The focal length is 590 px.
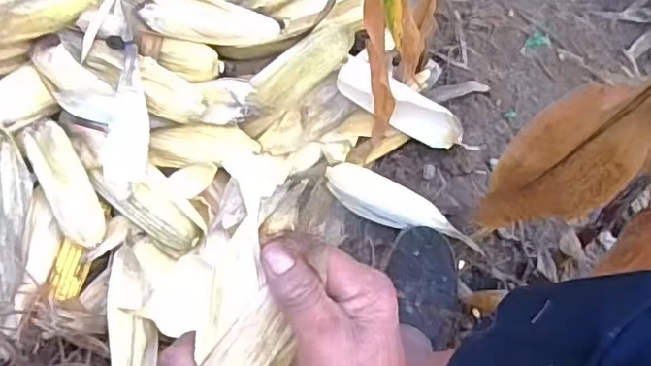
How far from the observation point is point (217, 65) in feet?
2.911

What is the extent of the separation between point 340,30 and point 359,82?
0.083m

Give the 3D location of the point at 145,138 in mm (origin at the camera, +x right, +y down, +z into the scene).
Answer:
(-250, -62, 818)

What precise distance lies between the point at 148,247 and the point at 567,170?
21.58 inches

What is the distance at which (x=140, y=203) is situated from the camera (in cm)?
81.1

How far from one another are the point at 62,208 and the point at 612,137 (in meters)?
0.665

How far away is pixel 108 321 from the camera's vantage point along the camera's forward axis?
74.8 cm

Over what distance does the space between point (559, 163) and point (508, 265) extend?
0.325 m

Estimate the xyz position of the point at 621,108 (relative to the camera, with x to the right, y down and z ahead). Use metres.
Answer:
(0.233, -0.059, 0.470)

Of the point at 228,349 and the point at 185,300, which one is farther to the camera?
the point at 185,300

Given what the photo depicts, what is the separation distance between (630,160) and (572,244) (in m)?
0.194

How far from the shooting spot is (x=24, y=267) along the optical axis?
2.586 ft

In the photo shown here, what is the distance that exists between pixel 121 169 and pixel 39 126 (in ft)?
0.513

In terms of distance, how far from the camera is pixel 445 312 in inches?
31.25

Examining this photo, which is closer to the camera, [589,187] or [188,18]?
[589,187]

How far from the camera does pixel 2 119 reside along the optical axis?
856 millimetres

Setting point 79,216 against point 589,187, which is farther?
point 79,216

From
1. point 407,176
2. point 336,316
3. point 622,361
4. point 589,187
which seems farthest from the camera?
point 407,176

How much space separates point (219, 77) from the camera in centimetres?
89.5

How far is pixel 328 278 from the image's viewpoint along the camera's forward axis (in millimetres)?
354

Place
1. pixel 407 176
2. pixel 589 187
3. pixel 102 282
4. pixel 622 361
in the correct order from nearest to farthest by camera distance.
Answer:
1. pixel 622 361
2. pixel 589 187
3. pixel 102 282
4. pixel 407 176

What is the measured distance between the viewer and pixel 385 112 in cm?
90.0

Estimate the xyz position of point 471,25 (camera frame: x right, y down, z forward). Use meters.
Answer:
(0.274, -0.295, 1.107)
